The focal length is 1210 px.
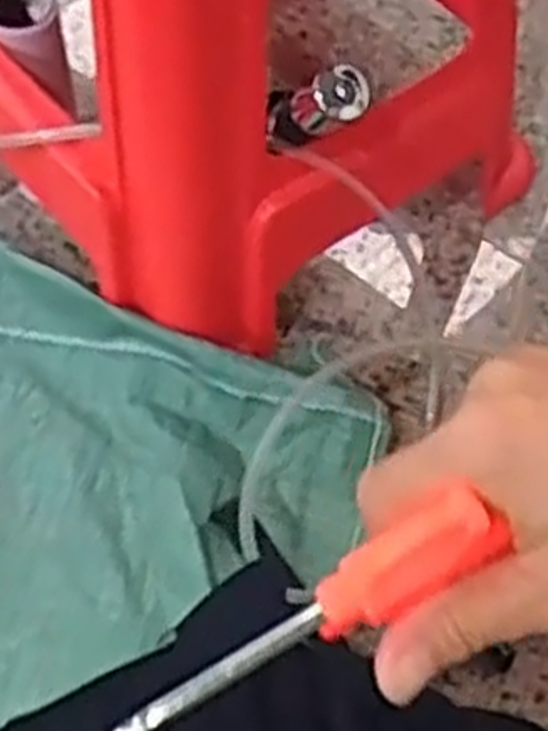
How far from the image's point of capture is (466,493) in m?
0.341

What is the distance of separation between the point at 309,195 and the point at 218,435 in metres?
0.201

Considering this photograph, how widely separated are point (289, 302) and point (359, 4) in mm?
390

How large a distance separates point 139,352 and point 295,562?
0.644 ft

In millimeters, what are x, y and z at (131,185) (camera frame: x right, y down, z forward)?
(-100, -127, 855)

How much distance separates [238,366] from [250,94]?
0.716 ft

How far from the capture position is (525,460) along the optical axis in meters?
0.334

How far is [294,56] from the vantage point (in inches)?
46.74

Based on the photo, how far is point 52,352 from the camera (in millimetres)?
978

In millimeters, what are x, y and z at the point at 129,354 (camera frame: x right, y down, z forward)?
(-110, -9, 952)

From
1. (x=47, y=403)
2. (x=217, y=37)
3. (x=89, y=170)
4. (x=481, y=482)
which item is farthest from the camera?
(x=47, y=403)

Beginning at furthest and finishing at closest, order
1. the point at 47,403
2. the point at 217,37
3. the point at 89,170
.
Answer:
the point at 47,403 > the point at 89,170 > the point at 217,37

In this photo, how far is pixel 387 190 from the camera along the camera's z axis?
90.3cm

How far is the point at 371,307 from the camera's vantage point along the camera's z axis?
101.3 cm

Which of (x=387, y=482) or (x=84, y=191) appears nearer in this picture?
(x=387, y=482)

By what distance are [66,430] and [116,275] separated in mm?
124

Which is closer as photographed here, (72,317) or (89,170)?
(89,170)

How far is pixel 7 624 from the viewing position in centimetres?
87.1

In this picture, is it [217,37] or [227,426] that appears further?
[227,426]

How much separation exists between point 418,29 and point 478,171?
0.676ft

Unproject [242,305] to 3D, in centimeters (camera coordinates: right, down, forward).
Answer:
(-2.4, -4.5, 92.7)

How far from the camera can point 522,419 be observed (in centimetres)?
34.0

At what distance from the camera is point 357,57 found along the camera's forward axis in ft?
3.893
